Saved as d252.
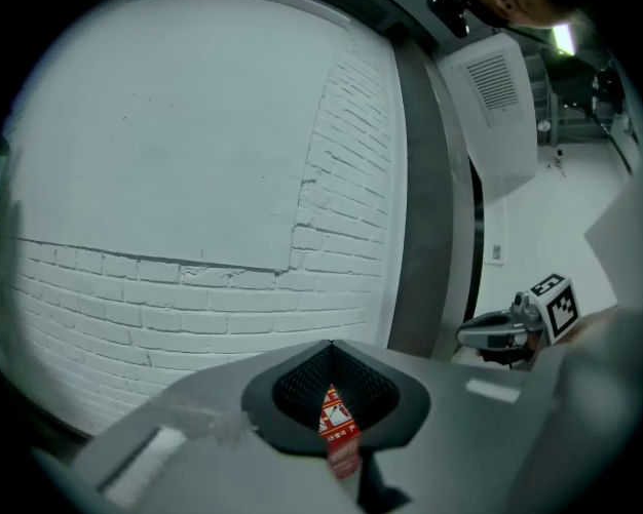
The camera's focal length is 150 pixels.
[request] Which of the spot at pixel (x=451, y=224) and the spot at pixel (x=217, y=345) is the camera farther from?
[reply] The spot at pixel (x=451, y=224).
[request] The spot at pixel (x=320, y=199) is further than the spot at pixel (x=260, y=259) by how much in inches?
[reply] 2.8 inches.
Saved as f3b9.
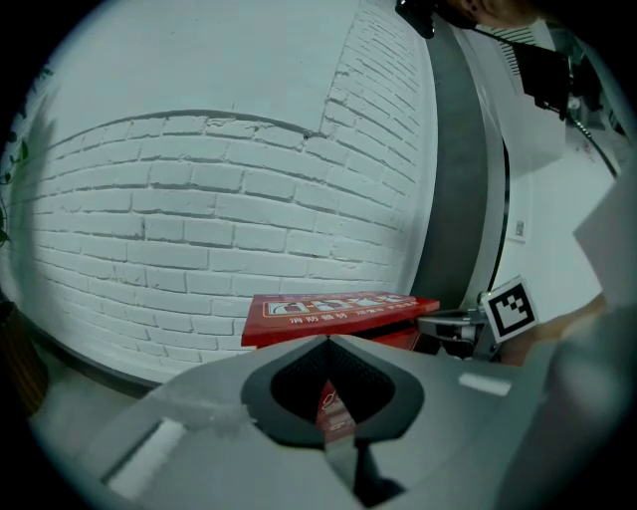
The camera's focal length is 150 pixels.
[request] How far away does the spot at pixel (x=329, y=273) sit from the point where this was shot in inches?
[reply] 16.7 inches.
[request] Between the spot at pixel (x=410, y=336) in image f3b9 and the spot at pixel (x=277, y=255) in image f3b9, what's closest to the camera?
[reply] The spot at pixel (x=410, y=336) in image f3b9.
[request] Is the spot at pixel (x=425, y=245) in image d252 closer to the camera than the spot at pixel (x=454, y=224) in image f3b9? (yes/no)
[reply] No.
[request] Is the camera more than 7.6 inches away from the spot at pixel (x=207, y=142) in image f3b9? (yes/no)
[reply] Yes.
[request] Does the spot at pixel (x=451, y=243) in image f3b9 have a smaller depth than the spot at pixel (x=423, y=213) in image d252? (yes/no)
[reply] Yes.
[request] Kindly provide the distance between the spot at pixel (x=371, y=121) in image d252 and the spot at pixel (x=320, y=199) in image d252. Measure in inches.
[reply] 18.6 inches.
